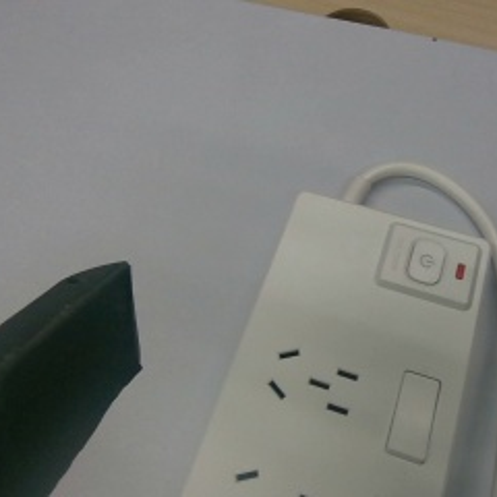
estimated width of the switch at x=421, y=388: 0.014 m.
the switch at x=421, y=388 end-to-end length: 0.029 m.
